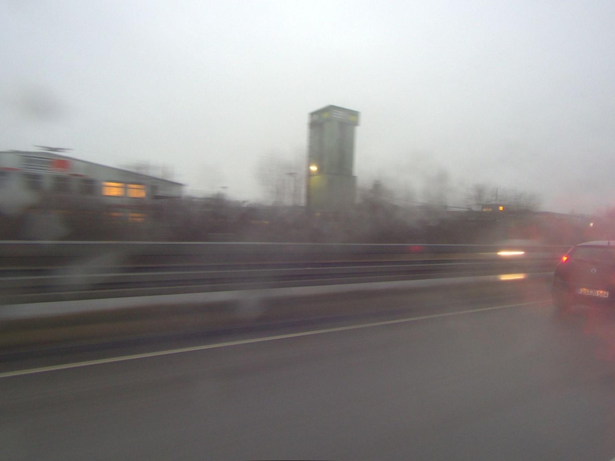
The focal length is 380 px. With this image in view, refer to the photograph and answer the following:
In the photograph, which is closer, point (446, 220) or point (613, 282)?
point (613, 282)

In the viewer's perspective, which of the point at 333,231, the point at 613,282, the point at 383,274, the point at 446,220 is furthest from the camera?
the point at 446,220

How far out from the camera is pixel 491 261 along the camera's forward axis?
975cm

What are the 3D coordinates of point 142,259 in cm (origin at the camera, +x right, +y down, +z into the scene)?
(-244, 40, 547)

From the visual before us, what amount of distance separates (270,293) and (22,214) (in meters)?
15.7

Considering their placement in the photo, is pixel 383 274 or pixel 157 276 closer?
pixel 157 276

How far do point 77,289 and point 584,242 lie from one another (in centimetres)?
773

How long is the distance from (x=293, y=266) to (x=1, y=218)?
17387 millimetres

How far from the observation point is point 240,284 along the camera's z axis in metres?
6.08

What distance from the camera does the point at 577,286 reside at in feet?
20.5

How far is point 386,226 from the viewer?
29346 millimetres

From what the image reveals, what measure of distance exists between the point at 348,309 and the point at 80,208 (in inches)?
593

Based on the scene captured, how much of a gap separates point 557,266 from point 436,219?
87.0ft

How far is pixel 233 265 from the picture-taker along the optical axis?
6373mm

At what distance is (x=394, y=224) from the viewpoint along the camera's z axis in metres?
29.9

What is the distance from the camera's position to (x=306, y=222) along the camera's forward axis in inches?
1003

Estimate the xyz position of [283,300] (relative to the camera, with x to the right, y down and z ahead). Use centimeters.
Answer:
(-44, 121, 678)

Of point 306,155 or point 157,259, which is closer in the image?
point 157,259

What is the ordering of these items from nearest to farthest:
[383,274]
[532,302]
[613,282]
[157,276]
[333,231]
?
1. [157,276]
2. [613,282]
3. [532,302]
4. [383,274]
5. [333,231]

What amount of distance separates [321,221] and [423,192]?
492 inches

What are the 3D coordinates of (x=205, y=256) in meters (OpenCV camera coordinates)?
(-1.61, 0.39, 5.94)

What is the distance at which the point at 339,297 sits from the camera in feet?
24.1

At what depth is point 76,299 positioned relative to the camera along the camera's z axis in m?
4.81
